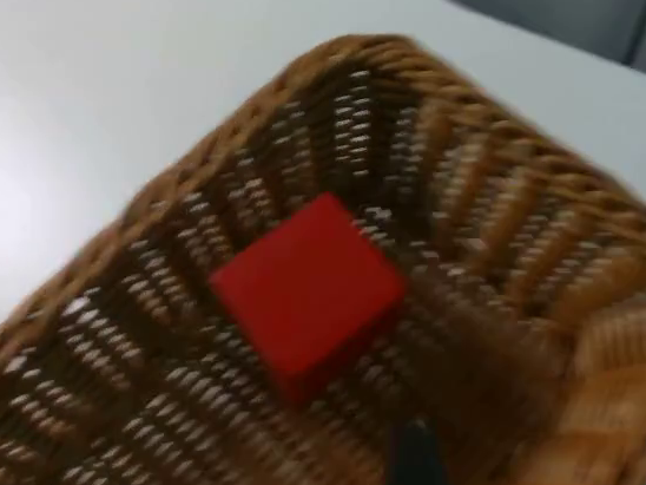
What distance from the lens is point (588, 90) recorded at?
409 millimetres

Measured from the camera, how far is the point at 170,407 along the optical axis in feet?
1.14

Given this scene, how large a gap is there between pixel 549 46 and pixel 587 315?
17.6cm

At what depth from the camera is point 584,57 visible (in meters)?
0.42

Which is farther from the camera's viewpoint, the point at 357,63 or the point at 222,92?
the point at 222,92

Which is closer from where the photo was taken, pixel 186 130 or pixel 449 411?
pixel 449 411

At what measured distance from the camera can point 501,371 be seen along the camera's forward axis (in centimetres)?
34.1

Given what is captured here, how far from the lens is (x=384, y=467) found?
32.9 cm

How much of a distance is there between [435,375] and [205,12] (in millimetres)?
278

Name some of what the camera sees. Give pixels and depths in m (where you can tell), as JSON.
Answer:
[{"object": "basket floor", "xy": [130, 447], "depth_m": 0.341}, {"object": "red cube", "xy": [308, 290]}]

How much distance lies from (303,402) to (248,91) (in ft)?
0.67

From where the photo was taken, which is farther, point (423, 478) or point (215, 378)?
point (215, 378)

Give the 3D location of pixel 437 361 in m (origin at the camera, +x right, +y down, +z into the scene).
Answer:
(0.056, 0.058, 0.346)

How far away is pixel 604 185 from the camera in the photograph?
29.3 cm

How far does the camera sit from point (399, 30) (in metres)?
0.45

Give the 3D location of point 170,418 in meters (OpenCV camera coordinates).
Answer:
(-0.074, 0.085, 0.345)

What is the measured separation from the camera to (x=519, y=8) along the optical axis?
45.2 centimetres
